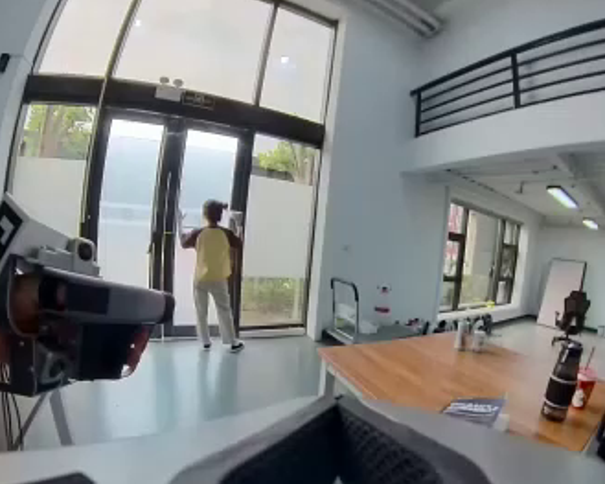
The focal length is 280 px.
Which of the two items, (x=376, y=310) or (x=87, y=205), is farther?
(x=376, y=310)

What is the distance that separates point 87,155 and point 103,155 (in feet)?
0.577

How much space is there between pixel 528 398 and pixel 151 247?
3308mm

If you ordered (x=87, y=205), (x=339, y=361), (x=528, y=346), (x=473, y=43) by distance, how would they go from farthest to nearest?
(x=528, y=346)
(x=473, y=43)
(x=87, y=205)
(x=339, y=361)

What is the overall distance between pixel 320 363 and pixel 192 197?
2314mm

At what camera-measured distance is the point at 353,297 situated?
10.017 ft

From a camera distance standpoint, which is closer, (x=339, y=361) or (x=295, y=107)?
(x=339, y=361)

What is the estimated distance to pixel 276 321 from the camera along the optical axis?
354.3 centimetres

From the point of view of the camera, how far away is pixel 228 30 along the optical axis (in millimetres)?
3053

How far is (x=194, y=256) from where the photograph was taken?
3.113 metres

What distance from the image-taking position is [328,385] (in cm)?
118.0

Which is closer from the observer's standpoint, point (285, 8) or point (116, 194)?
point (116, 194)

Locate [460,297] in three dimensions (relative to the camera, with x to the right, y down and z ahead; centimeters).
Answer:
(322.8, 110.9, 505.4)

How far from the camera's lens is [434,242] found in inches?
165.08

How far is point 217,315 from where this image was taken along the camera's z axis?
2931 millimetres

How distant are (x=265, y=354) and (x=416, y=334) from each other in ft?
6.809

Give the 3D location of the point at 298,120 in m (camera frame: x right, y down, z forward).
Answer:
(-0.067, -1.564, 3.470)

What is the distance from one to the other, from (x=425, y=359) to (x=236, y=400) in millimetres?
1595

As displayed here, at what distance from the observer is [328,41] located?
3.617 metres

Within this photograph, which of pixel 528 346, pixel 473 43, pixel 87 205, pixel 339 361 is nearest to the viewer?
pixel 339 361

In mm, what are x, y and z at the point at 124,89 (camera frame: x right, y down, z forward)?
(-1969, -1672, 2643)

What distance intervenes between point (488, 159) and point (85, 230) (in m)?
4.416

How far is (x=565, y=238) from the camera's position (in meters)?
4.989
